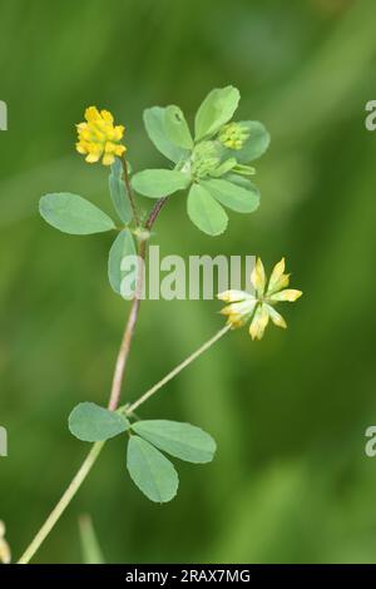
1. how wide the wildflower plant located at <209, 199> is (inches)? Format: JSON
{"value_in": 1.4}
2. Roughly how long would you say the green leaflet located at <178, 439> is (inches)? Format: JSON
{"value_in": 0.4}
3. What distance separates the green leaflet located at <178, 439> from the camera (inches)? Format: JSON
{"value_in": 9.1}
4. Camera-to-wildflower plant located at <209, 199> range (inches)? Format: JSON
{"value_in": 9.0}
